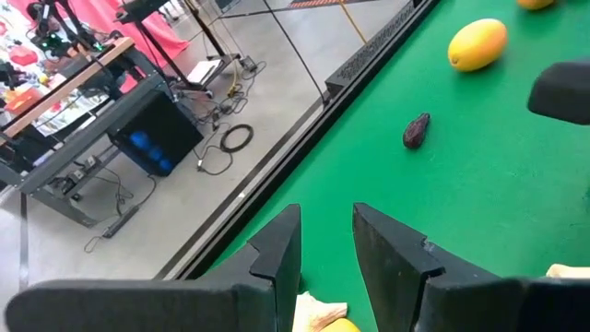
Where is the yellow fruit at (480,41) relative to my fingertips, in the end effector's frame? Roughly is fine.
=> Right: 0.22 m; up: 0.08 m; forward: 0.31 m
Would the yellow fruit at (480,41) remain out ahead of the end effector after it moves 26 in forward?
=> No
